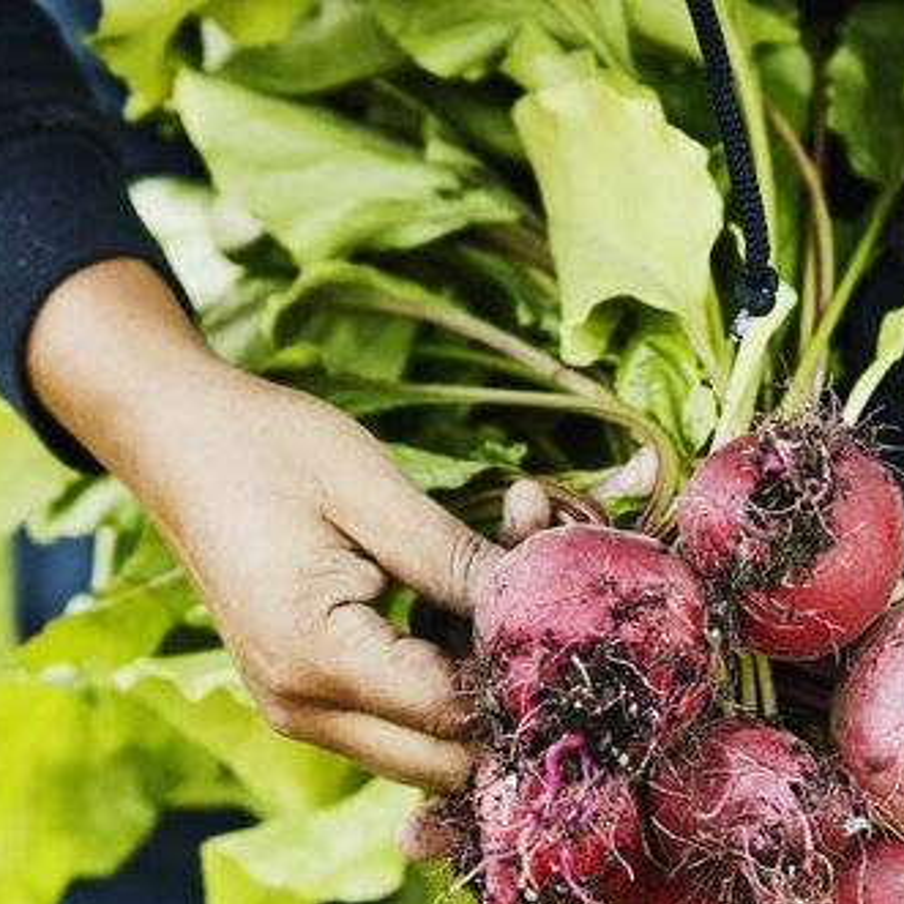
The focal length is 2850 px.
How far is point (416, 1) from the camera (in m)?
0.895
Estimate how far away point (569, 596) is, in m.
0.770
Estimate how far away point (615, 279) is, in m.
0.846
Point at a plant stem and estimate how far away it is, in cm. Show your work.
Location: (569, 408)
Edges: (348, 380), (678, 457)
Size in the image = sqrt((678 - 348)^2 + (457 - 380)^2) = 339 px
Physical size: about 10.1 cm
Depth = focal length * physical size / size in the image = 2850 * 10.1 / 339 = 84.9 cm
